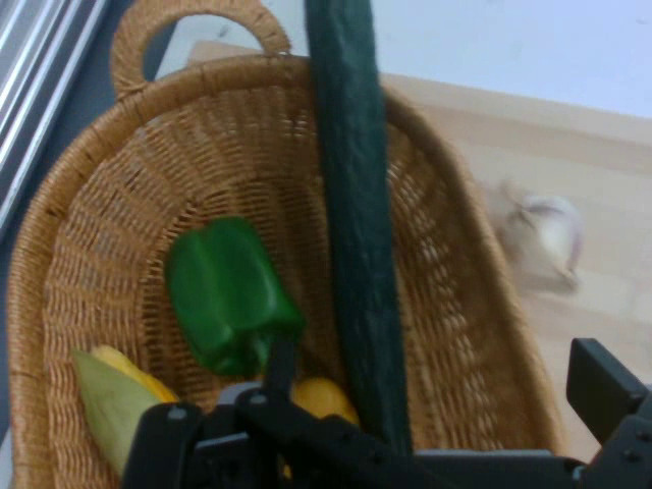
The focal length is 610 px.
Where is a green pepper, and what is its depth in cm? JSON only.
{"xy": [231, 305], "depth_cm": 33.4}
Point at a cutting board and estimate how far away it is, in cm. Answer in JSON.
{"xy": [585, 155], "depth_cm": 42.8}
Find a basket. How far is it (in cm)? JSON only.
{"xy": [209, 142], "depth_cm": 41.0}
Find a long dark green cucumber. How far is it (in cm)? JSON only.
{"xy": [340, 25], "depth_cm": 32.9}
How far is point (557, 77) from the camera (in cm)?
47.3
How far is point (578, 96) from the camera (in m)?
0.460
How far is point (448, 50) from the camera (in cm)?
49.4
